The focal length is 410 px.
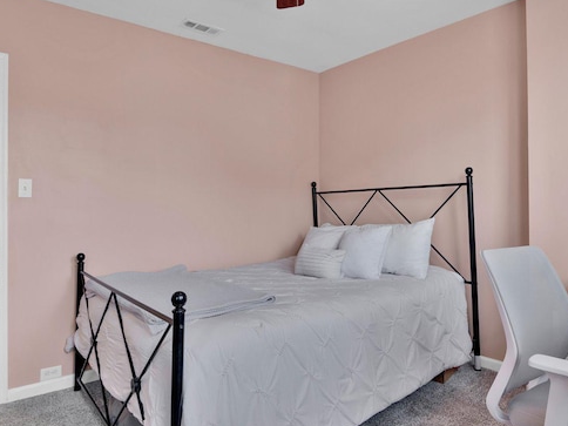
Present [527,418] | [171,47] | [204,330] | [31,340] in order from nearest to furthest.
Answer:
[527,418], [204,330], [31,340], [171,47]

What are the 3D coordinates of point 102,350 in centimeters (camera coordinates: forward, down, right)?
(209, 71, -94)

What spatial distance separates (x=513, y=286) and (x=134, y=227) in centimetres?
235

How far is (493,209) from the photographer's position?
9.39 feet

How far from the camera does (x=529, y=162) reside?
2524 mm

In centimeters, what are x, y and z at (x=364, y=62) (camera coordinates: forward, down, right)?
(364, -134, 71)

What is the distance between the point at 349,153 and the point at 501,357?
78.9 inches

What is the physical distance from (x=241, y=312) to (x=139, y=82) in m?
1.96

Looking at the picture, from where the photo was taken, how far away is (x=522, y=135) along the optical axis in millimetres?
2712

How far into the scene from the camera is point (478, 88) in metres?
2.92

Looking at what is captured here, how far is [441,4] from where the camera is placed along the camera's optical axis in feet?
8.93

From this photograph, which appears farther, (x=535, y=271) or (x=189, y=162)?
(x=189, y=162)

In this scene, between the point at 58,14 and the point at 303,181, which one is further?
the point at 303,181

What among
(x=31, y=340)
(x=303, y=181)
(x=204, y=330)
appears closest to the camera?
(x=204, y=330)

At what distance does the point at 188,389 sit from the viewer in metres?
1.42

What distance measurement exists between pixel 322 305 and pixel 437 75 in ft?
6.96

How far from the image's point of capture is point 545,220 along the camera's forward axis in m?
2.46

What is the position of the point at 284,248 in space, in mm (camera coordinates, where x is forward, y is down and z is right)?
(3829, 327, 1)

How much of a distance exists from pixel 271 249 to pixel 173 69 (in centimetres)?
174

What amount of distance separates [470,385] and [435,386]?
21 cm

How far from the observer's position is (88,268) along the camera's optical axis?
2.68 metres

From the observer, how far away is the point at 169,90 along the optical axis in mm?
3062

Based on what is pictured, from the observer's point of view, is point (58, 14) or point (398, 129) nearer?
point (58, 14)
